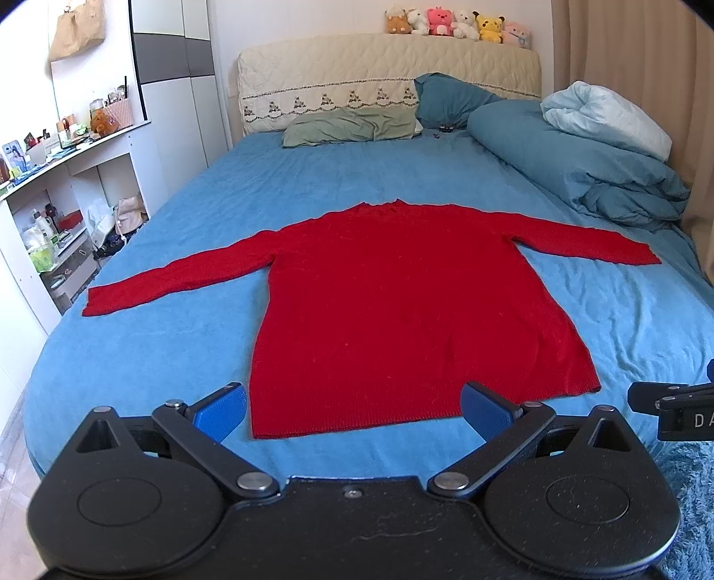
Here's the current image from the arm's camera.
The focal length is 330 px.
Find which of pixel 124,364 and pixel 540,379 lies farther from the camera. pixel 124,364
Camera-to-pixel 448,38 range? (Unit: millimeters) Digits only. 1344
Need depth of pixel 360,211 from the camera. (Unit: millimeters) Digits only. 726
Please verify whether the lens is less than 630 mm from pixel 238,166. No
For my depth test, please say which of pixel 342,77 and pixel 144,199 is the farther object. pixel 342,77
